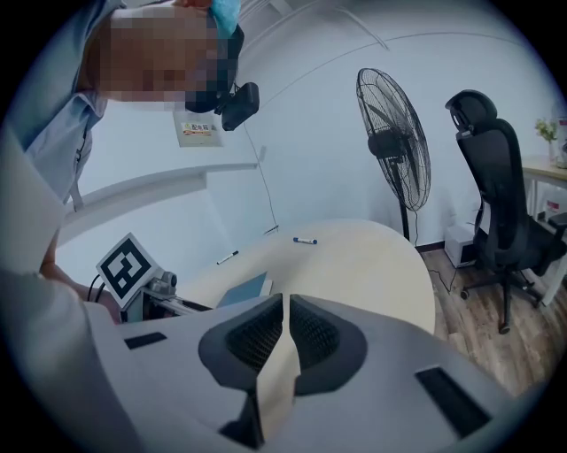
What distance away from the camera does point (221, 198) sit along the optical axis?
121.6 cm

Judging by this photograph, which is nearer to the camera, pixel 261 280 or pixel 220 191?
pixel 261 280

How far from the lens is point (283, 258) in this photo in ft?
1.559

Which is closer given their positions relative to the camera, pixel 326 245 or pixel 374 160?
pixel 326 245

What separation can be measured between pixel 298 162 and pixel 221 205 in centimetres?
94.2

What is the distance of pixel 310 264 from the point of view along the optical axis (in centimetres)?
36.6

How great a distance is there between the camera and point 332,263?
0.333 meters

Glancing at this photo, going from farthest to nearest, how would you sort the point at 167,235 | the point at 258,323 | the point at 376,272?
the point at 167,235
the point at 376,272
the point at 258,323

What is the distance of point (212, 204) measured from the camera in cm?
118.4

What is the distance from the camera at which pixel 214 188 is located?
1170mm

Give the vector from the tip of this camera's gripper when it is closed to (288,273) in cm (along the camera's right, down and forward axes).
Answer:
(1.1, 8.0, 25.8)

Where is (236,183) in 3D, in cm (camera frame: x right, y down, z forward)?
(-55.3, -46.5, 137.3)

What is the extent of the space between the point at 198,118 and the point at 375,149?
5.455 ft

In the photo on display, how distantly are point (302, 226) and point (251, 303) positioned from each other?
721mm

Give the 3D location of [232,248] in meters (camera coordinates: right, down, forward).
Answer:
(-0.537, 0.216, 1.263)

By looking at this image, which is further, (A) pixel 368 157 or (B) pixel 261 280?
(A) pixel 368 157

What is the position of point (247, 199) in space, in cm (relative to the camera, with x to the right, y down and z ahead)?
(-44.3, -30.2, 146.2)

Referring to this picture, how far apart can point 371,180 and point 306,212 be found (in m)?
0.780

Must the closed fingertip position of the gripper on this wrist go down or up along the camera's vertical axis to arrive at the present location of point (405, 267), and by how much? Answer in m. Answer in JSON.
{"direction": "down", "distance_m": 0.029}

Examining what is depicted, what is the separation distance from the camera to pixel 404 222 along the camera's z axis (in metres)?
0.674

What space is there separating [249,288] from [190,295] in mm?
309

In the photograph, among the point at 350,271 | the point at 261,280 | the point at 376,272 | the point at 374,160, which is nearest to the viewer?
the point at 376,272

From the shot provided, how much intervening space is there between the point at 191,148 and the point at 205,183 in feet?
1.159

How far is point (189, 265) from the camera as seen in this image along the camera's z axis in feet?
2.988

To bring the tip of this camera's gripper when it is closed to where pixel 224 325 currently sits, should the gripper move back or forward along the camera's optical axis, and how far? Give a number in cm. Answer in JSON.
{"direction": "back", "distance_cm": 5.0}

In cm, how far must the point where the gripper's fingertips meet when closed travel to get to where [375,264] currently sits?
25.2

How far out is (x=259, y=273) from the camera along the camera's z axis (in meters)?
0.425
